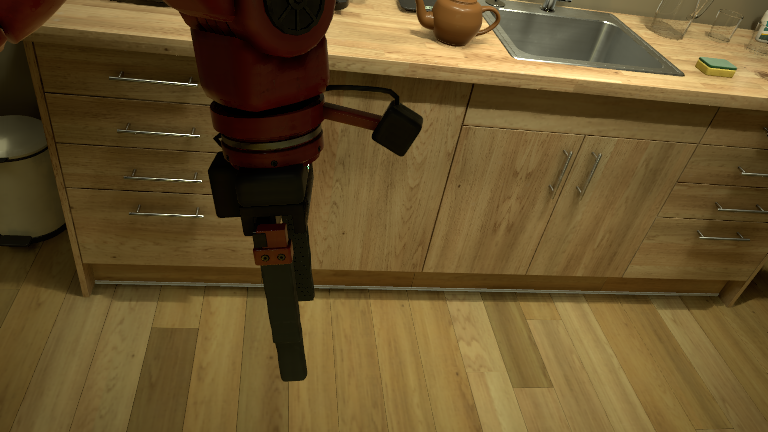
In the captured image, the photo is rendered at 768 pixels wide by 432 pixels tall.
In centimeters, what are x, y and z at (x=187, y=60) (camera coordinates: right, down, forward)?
(-47.6, -37.7, 139.2)

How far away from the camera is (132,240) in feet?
5.628

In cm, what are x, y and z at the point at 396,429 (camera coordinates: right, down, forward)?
(3.6, 61.2, 164.5)

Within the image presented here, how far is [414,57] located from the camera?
1453mm

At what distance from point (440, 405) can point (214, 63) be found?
1.578m

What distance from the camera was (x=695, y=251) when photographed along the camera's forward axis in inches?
81.16

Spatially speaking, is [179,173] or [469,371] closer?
[179,173]

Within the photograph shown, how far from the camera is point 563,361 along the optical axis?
1943mm

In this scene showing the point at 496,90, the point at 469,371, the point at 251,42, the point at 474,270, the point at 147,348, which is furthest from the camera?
the point at 474,270

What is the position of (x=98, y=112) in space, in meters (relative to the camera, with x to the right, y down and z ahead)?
(-0.720, -0.261, 1.447)

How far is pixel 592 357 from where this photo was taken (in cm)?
197.8

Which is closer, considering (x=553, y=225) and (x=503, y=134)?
(x=503, y=134)

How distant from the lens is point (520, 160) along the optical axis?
5.602 feet

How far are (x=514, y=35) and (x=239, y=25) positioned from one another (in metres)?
1.802

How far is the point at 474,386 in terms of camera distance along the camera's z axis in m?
1.805

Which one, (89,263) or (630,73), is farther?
(89,263)

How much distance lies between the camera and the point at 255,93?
311mm

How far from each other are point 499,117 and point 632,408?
3.391 ft

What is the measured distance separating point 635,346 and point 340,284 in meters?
1.076

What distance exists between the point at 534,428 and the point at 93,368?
1300 millimetres

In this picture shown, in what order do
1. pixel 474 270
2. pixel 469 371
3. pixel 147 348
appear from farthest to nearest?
1. pixel 474 270
2. pixel 469 371
3. pixel 147 348

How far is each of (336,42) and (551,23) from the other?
2.837 feet

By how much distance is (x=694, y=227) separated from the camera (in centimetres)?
198.2
